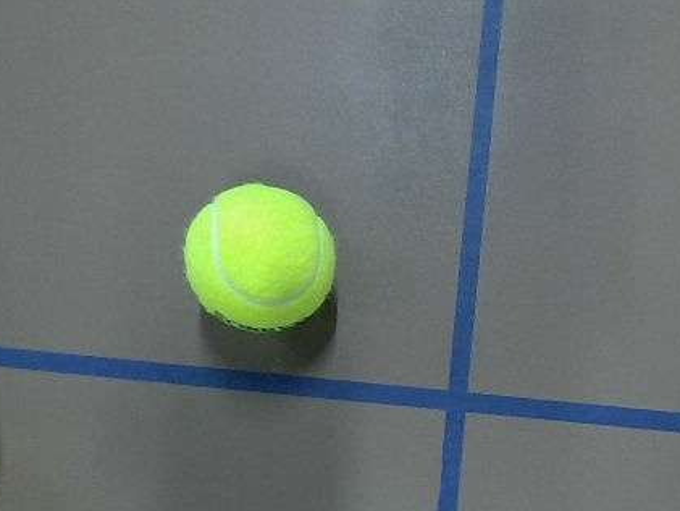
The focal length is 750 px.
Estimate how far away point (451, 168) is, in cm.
39.1
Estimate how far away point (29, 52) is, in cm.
39.4
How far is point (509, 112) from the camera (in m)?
0.394
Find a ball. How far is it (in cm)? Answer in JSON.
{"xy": [259, 251], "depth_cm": 32.1}
